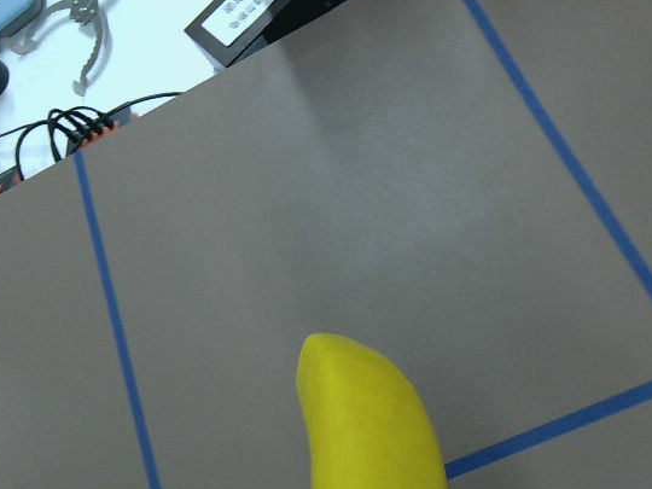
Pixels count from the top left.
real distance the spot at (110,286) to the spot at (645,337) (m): 0.43
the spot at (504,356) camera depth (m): 0.39
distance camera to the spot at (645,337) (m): 0.37
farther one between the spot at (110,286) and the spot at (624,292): spot at (110,286)
